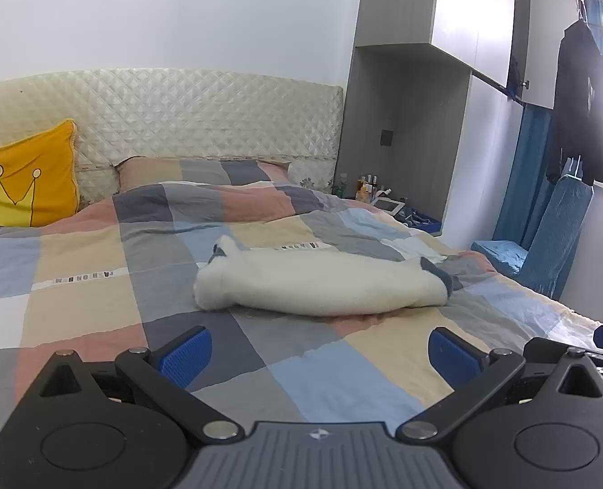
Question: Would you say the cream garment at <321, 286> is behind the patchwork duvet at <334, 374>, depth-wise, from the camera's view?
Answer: Yes.

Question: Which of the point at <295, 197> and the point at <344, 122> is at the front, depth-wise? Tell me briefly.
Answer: Should be the point at <295, 197>.

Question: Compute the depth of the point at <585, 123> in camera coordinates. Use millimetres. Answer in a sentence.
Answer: It's roughly 947 mm from the lens.

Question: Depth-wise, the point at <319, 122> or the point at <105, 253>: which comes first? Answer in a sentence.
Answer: The point at <105, 253> is closer to the camera.

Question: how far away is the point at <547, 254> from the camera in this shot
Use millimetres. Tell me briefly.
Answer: Estimated at 1317 mm.

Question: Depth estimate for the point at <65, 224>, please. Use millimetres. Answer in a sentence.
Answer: It's about 824 mm away.

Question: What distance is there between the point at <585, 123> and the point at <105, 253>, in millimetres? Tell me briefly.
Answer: Just about 1736 mm.

